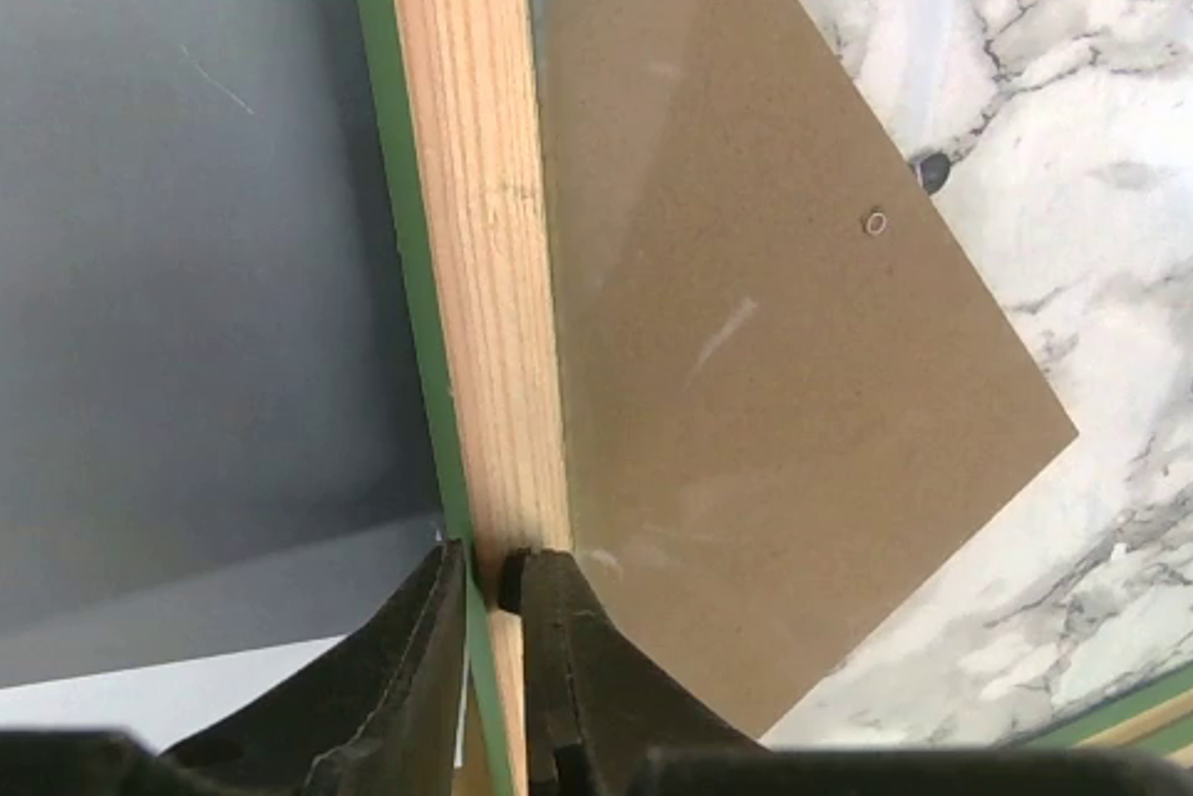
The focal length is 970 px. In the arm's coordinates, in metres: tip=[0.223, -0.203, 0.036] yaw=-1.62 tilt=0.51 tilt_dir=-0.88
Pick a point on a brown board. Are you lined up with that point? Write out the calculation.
Brown board: at (809, 402)
Going straight down, the gripper lands at: (494, 565)
Error right in the image ≈ 0.070 m
Error up in the image ≈ 0.006 m
Image right, in the arm's axes = (cos(yaw), sin(yaw)) = (cos(-1.62), sin(-1.62)) = (-0.049, -0.999)
Image up, in the arm's axes = (-sin(yaw), cos(yaw)) = (0.999, -0.049)
Move = error right × image right + error up × image up = 0.070 × (-0.049, -0.999) + 0.006 × (0.999, -0.049) = (0.003, -0.070) m
Goal = tip + move = (0.223, -0.203) + (0.003, -0.070) = (0.226, -0.273) m
Distance to move = √(0.003² + (-0.070)²) = 0.070 m
Lined up (within 0.02 m)? 0.070 ≥ 0.02, so no
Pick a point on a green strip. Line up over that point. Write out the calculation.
Green strip: at (390, 107)
Going straight down, the gripper lands at: (494, 565)
Error right in the image ≈ -0.008 m
Error up in the image ≈ 0.068 m
Image right, in the arm's axes = (cos(yaw), sin(yaw)) = (cos(-1.62), sin(-1.62)) = (-0.049, -0.999)
Image up, in the arm's axes = (-sin(yaw), cos(yaw)) = (0.999, -0.049)
Move = error right × image right + error up × image up = -0.008 × (-0.049, -0.999) + 0.068 × (0.999, -0.049) = (0.068, 0.005) m
Goal = tip + move = (0.223, -0.203) + (0.068, 0.005) = (0.291, -0.198) m
Distance to move = √(0.068² + 0.005²) = 0.068 m
Already lined up (within 0.02 m)? 0.068 ≥ 0.02, so no
